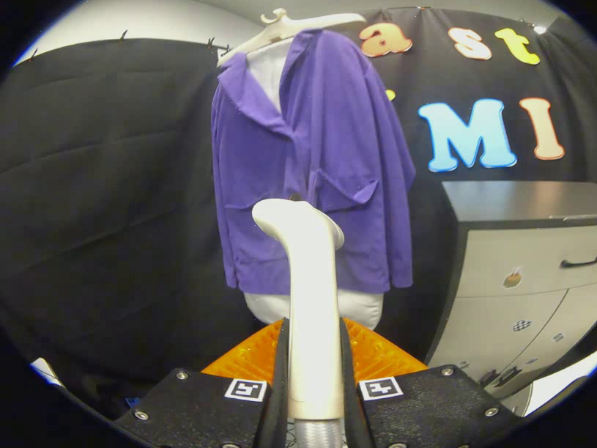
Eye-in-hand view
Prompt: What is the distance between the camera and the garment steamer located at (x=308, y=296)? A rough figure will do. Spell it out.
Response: thirteen centimetres

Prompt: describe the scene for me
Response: A purple jacket hangs on a hanger over a white form in front of a black curtain, with colorful cutout letters at the upper right. A gripper with orange fingers holds a white wand-shaped tool up in front of the jacket. A light cabinet with dark handles stands to the right.

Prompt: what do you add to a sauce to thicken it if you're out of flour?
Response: a cornstarch slurry

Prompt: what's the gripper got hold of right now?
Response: a white steamer-like wand

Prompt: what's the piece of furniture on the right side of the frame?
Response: It's a light cabinet with a grey top and dark handles.

